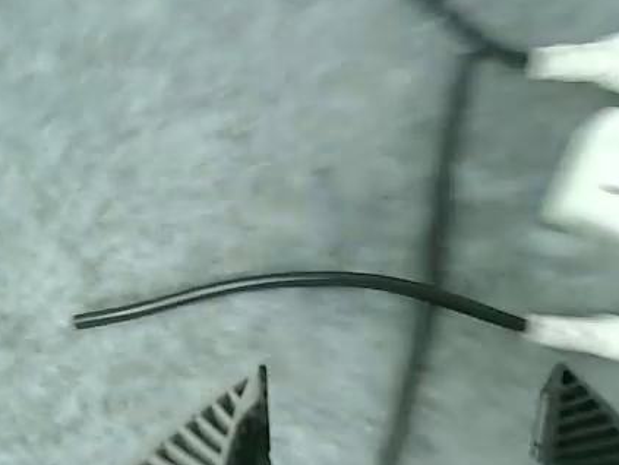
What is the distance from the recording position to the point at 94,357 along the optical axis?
195mm

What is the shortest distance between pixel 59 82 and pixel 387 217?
105 mm

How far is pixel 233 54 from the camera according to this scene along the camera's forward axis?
0.643 ft

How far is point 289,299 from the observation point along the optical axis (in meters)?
0.188

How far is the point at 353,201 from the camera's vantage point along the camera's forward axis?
18.8cm

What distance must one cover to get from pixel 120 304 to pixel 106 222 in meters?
0.024

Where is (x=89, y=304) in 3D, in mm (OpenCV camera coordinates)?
(-64, 21, 197)

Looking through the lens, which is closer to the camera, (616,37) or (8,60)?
(616,37)

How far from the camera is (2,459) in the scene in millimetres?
197

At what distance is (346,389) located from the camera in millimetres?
184

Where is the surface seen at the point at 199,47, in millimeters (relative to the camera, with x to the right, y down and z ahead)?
(-32, -54, 198)

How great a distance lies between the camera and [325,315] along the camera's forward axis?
0.186 m

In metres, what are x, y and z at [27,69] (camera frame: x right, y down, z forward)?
(-0.084, -0.048, 0.205)

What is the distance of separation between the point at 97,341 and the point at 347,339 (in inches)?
2.90

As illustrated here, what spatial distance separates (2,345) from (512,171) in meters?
0.157

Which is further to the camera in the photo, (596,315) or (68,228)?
(68,228)

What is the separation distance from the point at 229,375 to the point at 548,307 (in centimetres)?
9.1

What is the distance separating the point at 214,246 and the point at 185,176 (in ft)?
0.073

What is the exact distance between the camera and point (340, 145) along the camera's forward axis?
18.9 cm

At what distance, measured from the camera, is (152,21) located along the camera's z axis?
20.0 centimetres

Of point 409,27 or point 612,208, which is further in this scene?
point 409,27
